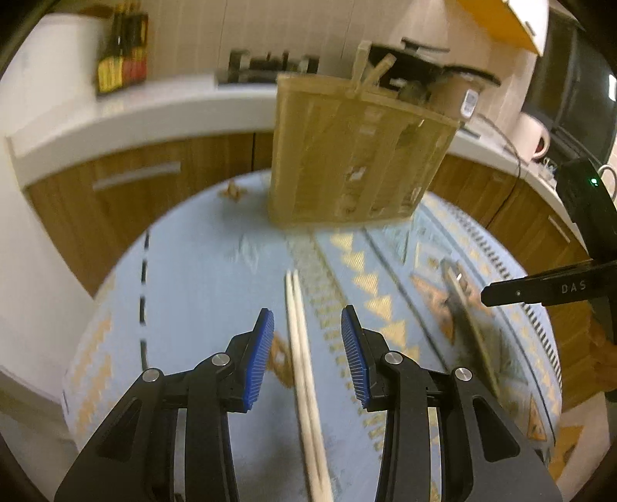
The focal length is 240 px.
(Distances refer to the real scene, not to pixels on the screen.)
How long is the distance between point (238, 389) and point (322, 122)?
178 millimetres

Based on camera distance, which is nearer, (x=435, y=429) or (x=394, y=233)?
(x=435, y=429)

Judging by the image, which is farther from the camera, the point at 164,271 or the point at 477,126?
the point at 477,126

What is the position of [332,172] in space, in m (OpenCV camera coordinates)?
(0.022, -0.075, 0.202)

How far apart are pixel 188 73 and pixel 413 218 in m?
0.795

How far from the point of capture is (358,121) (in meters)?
0.165

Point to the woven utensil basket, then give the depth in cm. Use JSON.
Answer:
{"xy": [347, 154], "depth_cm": 18.9}

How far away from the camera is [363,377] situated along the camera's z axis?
2.70 inches

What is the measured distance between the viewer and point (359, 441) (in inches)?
4.85

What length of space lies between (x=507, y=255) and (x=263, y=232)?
1.275 ft

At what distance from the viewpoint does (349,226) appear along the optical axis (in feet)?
0.853

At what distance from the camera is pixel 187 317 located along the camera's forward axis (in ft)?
0.539

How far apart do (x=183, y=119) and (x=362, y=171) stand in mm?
216

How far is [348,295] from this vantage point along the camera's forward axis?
20.3cm

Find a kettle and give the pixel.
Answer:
(534,135)

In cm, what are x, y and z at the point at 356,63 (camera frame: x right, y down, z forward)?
(3.4, -13.5, 12.4)

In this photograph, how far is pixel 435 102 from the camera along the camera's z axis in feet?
2.451

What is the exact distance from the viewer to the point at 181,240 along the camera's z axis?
213 millimetres

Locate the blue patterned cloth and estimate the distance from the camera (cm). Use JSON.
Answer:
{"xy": [200, 293], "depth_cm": 18.0}

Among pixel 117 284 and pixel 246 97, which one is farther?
pixel 246 97
